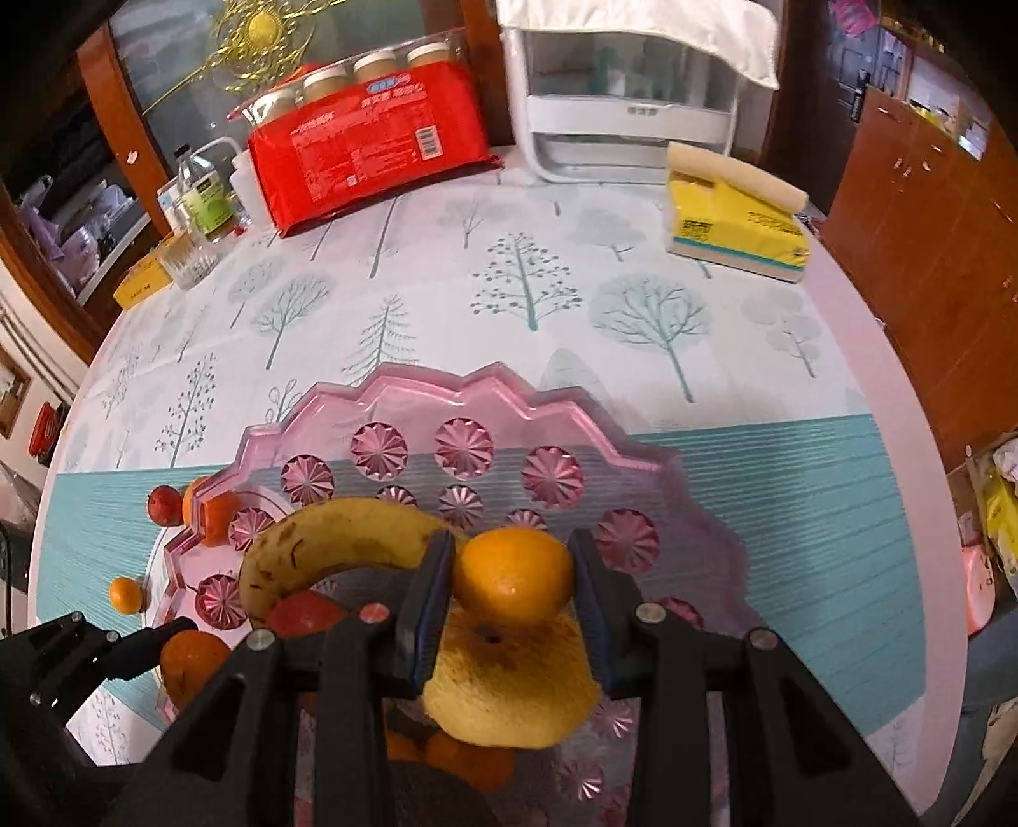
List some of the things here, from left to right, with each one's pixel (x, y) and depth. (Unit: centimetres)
1. red apple: [308, 612]; 13.1 cm
2. yellow banana: [315, 542]; 15.3 cm
3. red plastic package: [320, 159]; 32.7 cm
4. pink plastic fruit tray: [483, 450]; 17.7 cm
5. yellow tissue pack: [716, 222]; 25.7 cm

